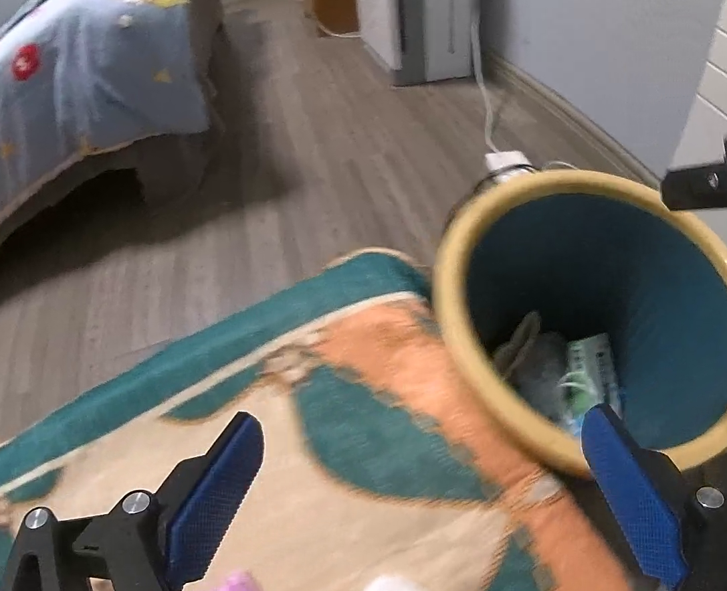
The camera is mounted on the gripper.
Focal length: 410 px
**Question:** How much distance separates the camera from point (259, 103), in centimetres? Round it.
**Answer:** 106

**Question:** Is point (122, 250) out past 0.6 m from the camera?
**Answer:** Yes.

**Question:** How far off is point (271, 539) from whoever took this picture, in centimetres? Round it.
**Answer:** 21

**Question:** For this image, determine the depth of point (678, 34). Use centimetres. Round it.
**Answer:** 39

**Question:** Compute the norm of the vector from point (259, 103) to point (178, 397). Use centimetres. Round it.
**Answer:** 102

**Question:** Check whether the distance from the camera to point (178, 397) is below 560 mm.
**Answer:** Yes.

